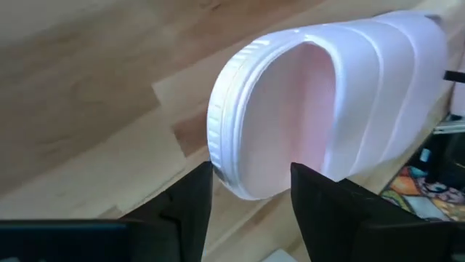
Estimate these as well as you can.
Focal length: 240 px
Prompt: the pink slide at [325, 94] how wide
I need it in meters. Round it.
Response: 0.09 meters

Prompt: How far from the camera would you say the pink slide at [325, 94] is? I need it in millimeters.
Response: 120 millimeters

